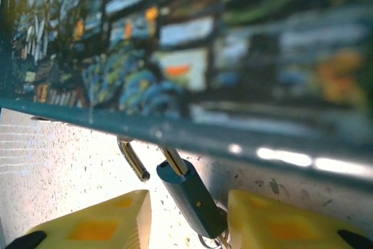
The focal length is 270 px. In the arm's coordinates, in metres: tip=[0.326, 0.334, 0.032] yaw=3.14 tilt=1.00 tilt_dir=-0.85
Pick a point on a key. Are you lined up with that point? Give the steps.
Key: pixel (184, 192)
Spot straight below the gripper: (189, 202)
Error right in the picture ≈ 0.005 m
Error up in the picture ≈ 0.004 m
Picture right, in the arm's axes = (cos(yaw), sin(yaw)) = (cos(3.14), sin(3.14)) = (-1.000, 0.002)
Picture up, in the arm's axes = (-sin(yaw), cos(yaw)) = (-0.002, -1.000)
Move = error right × picture right + error up × picture up = 0.005 × (-1.000, 0.002) + 0.004 × (-0.002, -1.000) = (-0.005, -0.004) m
New position = tip + move = (0.326, 0.334) + (-0.005, -0.004) = (0.321, 0.330) m
Distance to move = √((-0.005)² + (-0.004)²) = 0.006 m
Lined up (within 0.02 m)? 0.006 < 0.02, so yes
